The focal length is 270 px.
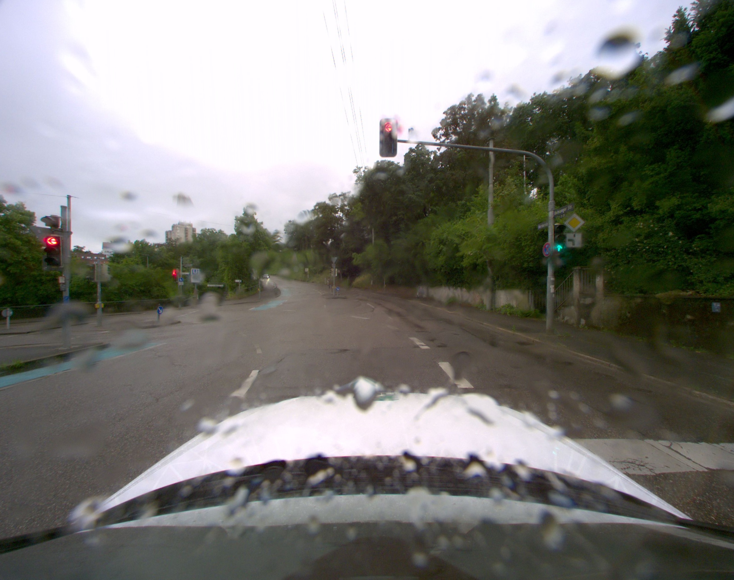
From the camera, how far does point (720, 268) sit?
5864 millimetres

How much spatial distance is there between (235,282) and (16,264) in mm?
15751

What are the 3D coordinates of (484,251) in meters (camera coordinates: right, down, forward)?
(5.80, -1.87, 14.17)

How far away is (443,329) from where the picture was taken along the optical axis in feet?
32.2

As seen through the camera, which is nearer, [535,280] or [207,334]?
[207,334]

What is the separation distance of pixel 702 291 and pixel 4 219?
37597 millimetres

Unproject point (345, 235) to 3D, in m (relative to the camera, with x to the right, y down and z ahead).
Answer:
(-5.87, -11.36, 59.55)

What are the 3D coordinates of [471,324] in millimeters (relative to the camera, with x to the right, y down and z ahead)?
(3991, 1423, 11090)

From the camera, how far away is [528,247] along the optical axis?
11211mm

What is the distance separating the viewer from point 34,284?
69.4ft

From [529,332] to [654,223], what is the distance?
412 cm

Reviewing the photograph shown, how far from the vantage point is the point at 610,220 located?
8.23m

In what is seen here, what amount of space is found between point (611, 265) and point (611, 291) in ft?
2.68

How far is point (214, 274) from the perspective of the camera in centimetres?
6694

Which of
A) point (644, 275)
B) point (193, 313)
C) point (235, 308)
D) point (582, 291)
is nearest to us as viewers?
point (644, 275)

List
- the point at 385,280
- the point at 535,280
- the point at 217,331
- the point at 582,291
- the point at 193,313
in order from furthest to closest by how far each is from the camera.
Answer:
1. the point at 385,280
2. the point at 193,313
3. the point at 535,280
4. the point at 217,331
5. the point at 582,291

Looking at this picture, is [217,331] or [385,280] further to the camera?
[385,280]

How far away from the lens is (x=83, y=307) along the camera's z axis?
21539mm

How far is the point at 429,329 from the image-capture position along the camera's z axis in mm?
9911

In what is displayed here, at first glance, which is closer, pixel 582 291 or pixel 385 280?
pixel 582 291

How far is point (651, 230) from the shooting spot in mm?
7042

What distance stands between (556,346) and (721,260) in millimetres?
3894

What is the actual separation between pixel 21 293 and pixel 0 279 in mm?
2546
